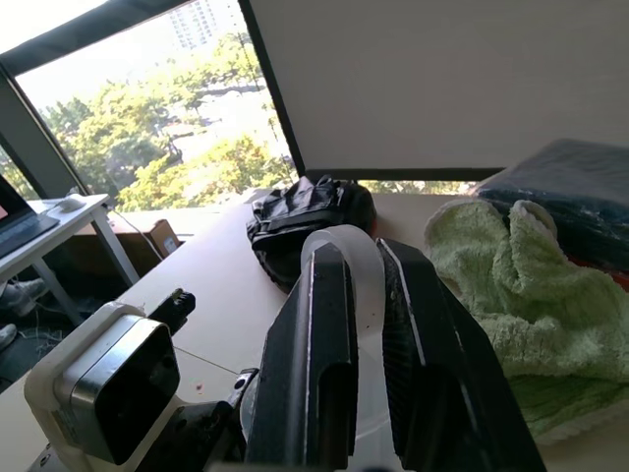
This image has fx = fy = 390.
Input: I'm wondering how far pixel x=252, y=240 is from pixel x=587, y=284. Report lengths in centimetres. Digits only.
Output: 39.6
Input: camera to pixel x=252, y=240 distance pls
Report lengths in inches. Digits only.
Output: 22.2
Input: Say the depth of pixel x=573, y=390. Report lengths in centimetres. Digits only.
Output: 29.4
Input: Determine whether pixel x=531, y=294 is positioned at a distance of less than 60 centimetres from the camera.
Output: Yes
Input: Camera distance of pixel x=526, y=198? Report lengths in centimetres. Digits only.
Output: 41.3
